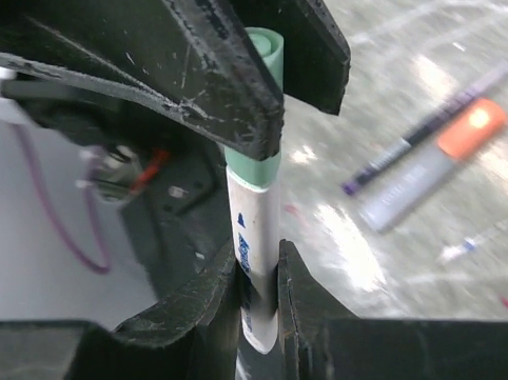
Input: Is the highlighter at pixel (485,118) narrow enough to fit between the fingers when they open to 4.7cm?
1. No 2. Yes
Output: 2. Yes
Input: Select right or left: which way should the highlighter at pixel (485,118) move to be centred horizontally in this photo?
1. right 2. left
Output: 2. left
Input: For the dark pen at pixel (460,102) to reach the location of the highlighter at pixel (485,118), what distances along the camera's left/right, up/down and forward/back are needed?
Output: right 0.9cm / down 1.4cm / back 1.8cm
